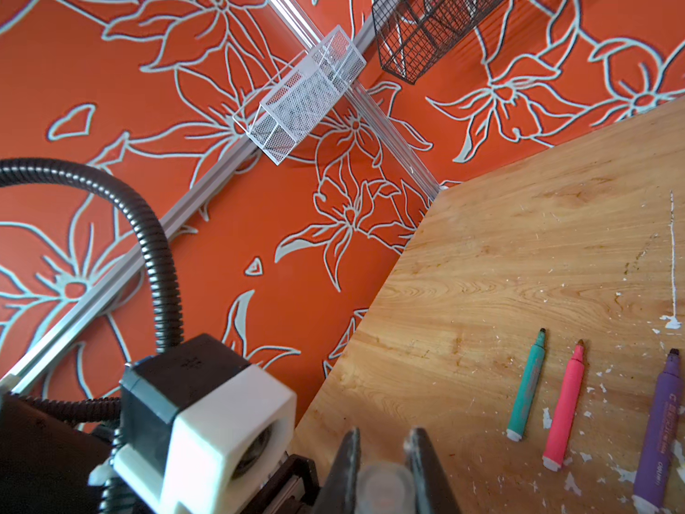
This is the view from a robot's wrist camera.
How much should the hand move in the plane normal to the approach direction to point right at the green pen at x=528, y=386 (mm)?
right 156 mm; down 168 mm
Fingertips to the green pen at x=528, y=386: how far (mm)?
292 mm
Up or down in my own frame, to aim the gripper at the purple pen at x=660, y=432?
down
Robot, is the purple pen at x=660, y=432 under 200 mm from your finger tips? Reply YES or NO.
NO
